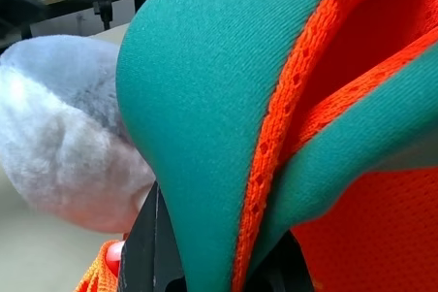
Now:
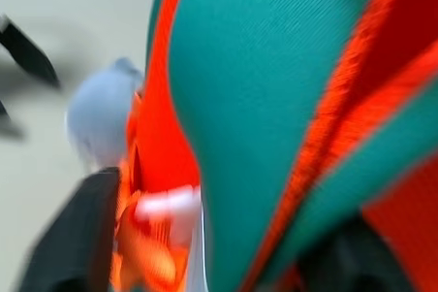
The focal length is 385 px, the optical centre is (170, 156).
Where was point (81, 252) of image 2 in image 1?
on the gripper
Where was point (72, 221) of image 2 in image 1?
on the gripper
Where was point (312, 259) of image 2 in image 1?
on the gripper
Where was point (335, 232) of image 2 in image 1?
on the gripper
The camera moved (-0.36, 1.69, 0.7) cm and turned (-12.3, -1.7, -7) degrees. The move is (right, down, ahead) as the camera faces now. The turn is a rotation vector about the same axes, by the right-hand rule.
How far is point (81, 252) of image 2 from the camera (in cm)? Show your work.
Same point in image 1: it moves with the camera, so can't triangulate
Estimated depth ≈ 7.7 cm
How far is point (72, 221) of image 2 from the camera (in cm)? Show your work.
Same point in image 1: it moves with the camera, so can't triangulate
Estimated depth ≈ 8.6 cm
